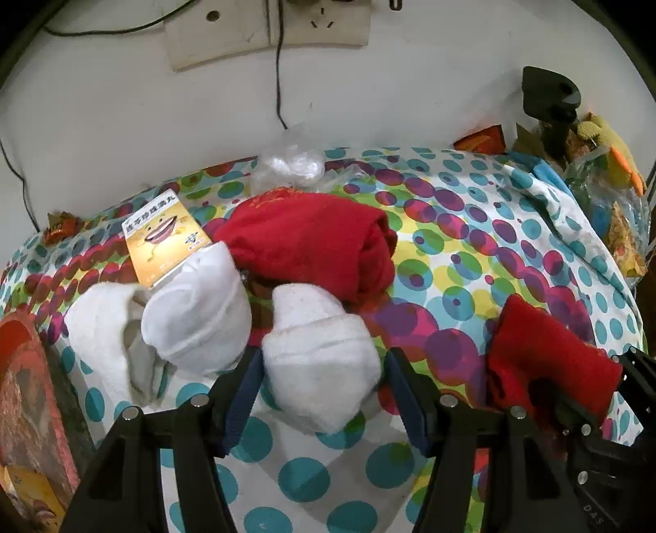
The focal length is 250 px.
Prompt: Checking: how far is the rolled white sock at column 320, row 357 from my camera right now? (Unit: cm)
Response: 9.6

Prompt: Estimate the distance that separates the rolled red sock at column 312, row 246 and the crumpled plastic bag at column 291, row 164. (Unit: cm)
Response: 9.7

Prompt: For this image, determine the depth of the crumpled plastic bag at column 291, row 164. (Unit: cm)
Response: 17.2

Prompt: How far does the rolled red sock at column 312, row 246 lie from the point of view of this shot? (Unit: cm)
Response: 10.9

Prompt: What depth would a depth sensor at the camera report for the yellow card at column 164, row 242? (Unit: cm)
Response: 13.3

